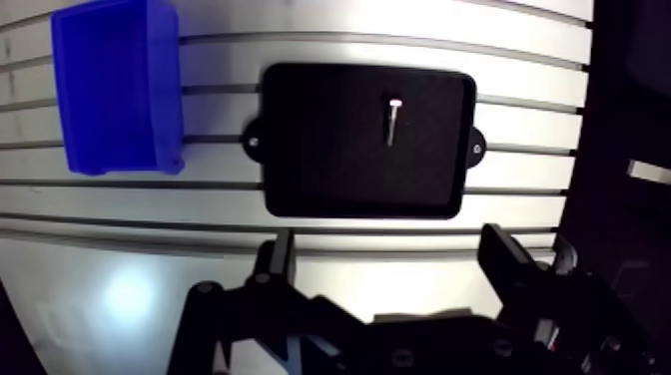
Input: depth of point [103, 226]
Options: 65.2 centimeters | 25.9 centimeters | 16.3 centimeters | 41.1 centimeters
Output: 41.1 centimeters
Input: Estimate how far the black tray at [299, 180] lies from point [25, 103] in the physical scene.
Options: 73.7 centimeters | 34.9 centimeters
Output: 34.9 centimeters
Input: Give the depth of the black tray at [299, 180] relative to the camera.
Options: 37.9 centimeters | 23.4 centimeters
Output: 37.9 centimeters
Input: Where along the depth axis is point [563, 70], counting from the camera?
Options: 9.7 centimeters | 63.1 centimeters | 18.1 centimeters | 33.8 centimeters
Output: 33.8 centimeters
